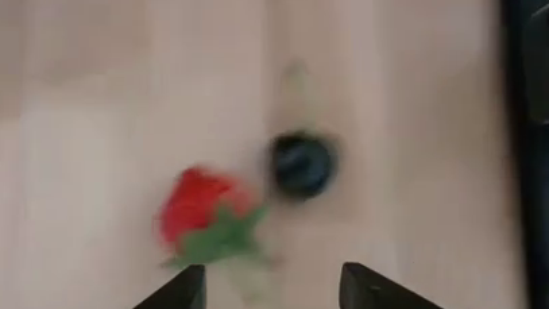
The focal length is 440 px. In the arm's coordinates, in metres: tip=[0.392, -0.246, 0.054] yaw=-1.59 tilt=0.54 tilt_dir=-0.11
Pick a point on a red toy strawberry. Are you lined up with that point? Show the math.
Red toy strawberry: at (211, 216)
Spot straight below the gripper: (242, 286)
Gap right in the image ≈ -0.012 m
Gap up in the image ≈ 0.022 m
Image right, in the arm's axes = (cos(yaw), sin(yaw)) = (cos(-1.59), sin(-1.59)) = (-0.019, -1.000)
Image up, in the arm's axes = (-sin(yaw), cos(yaw)) = (1.000, -0.019)
Move = gap right × image right + gap up × image up = -0.012 × (-0.019, -1.000) + 0.022 × (1.000, -0.019) = (0.022, 0.012) m
Goal = tip + move = (0.392, -0.246) + (0.022, 0.012) = (0.414, -0.234) m
Length of the move = √(0.022² + 0.012²) = 0.025 m
Lined up (within 0.02 m)? 0.025 ≥ 0.02, so no
